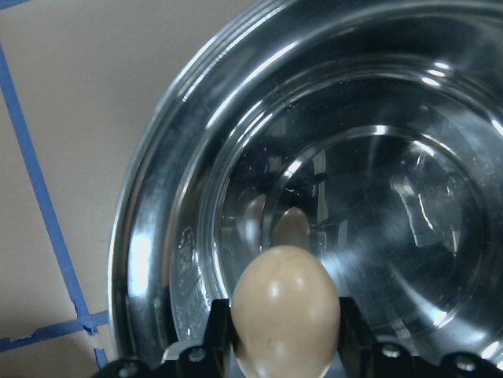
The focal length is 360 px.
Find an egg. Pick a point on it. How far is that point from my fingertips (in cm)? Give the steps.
Where the fingertips would meet: at (281, 321), depth ≈ 16.0 cm
Egg: at (285, 310), depth ≈ 13.0 cm
Ahead = object depth - fingertip depth = 13.0 - 16.0 = -3.0 cm
Right of the fingertips ≈ -0.1 cm
Down from the fingertips ≈ -1.5 cm
Straight-line distance = sqrt(ahead^2 + right^2 + down^2) = sqrt((-3.0)^2 + (-0.1)^2 + (-1.5)^2) = 3.4 cm
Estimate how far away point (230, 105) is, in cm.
14.2
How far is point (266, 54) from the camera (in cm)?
13.2
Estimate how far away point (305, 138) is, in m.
0.203
